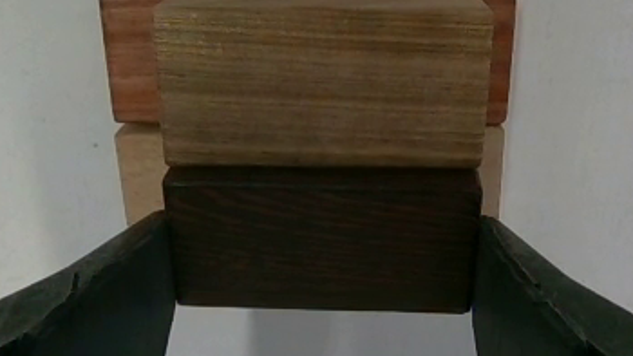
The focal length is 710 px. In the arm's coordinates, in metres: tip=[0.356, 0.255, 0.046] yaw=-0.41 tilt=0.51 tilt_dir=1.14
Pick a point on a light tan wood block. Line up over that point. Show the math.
Light tan wood block: pixel (268, 80)
Where the gripper would land: (323, 228)
Error right in the picture ≈ -0.009 m
Error up in the picture ≈ 0.035 m
Picture right, in the arm's axes = (cos(yaw), sin(yaw)) = (cos(-0.41), sin(-0.41)) = (0.917, -0.399)
Picture up, in the arm's axes = (-sin(yaw), cos(yaw)) = (0.399, 0.917)
Move = error right * picture right + error up * picture up = -0.009 * (0.917, -0.399) + 0.035 * (0.399, 0.917) = (0.006, 0.036) m
New position = tip + move = (0.356, 0.255) + (0.006, 0.036) = (0.362, 0.291) m
Distance to move = sqrt(0.006^2 + 0.036^2) = 0.036 m
Lined up already (within 0.02 m)? 0.036 >= 0.02, so no
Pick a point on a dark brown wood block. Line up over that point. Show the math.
Dark brown wood block: pixel (308, 239)
Where the gripper would land: (323, 228)
Error right in the picture ≈ -0.003 m
Error up in the picture ≈ 0.004 m
Picture right, in the arm's axes = (cos(yaw), sin(yaw)) = (cos(-0.41), sin(-0.41)) = (0.917, -0.399)
Picture up, in the arm's axes = (-sin(yaw), cos(yaw)) = (0.399, 0.917)
Move = error right * picture right + error up * picture up = -0.003 * (0.917, -0.399) + 0.004 * (0.399, 0.917) = (-0.001, 0.005) m
New position = tip + move = (0.356, 0.255) + (-0.001, 0.005) = (0.355, 0.260) m
Distance to move = sqrt((-0.001)^2 + 0.005^2) = 0.005 m
Lined up already (within 0.02 m)? 0.005 < 0.02, so yes
